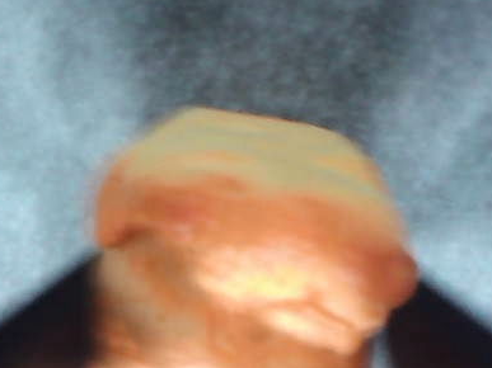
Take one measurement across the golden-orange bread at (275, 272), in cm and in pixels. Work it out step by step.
True size ≈ 5.2 cm
Edge pixels: (101, 262), (414, 281)
Size in the image = √((414 − 101)² + (281 − 262)²) = 314 px
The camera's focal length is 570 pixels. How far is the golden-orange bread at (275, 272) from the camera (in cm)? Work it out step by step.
Distance from the camera = focal length × true size ÷ size in the image = 570 × 5.2 ÷ 314 = 9.4 cm
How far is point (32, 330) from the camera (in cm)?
8.7
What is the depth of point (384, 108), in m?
0.123
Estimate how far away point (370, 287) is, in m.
0.093
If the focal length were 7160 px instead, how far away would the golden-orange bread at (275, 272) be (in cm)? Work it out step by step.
Distance from the camera = focal length × true size ÷ size in the image = 7160 × 5.2 ÷ 314 = 118.6 cm
